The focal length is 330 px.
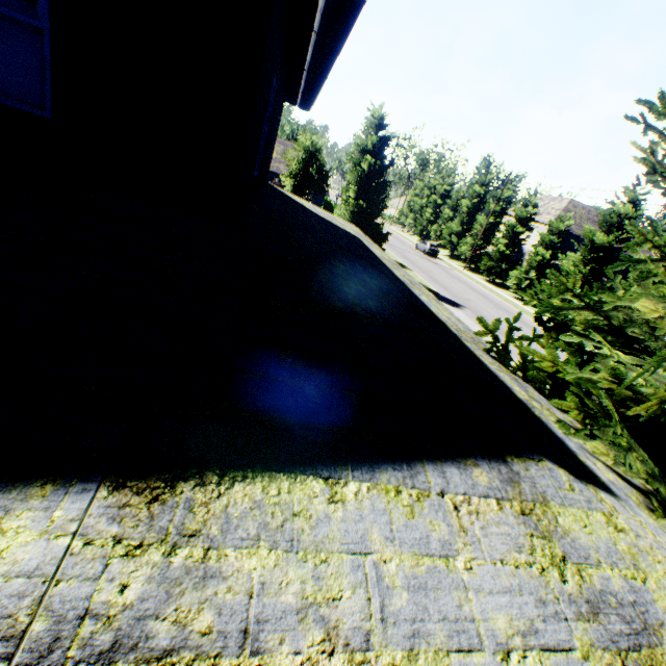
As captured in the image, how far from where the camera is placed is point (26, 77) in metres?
11.0

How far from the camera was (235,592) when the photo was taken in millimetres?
1423

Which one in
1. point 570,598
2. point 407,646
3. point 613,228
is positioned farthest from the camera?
point 613,228

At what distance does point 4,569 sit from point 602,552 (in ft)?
10.6

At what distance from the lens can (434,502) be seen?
6.88ft

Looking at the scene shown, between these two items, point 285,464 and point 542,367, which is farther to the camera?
point 542,367

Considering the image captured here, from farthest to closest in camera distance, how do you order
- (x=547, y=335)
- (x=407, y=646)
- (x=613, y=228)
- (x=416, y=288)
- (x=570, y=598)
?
(x=613, y=228)
(x=416, y=288)
(x=547, y=335)
(x=570, y=598)
(x=407, y=646)

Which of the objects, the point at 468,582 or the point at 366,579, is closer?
the point at 366,579

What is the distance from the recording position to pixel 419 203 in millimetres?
61781

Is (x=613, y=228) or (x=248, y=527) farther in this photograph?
(x=613, y=228)

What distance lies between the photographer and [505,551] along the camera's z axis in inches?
78.7

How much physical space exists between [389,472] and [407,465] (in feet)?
0.54

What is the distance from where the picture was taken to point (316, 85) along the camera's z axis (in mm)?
8703

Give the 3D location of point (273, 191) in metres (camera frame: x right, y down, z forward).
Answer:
(-1.97, -4.63, 10.95)

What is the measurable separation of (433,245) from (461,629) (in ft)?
155

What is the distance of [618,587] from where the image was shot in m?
2.06

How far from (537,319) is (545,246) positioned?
3375 cm

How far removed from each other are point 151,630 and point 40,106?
16.7 ft

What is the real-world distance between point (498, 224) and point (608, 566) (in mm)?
46757

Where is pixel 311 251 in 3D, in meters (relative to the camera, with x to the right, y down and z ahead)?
(-0.35, -1.33, 5.40)

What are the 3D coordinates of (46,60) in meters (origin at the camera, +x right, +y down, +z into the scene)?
(-3.02, -2.86, 3.50)

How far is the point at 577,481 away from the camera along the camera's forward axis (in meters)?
2.74

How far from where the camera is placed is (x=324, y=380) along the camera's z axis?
262 centimetres
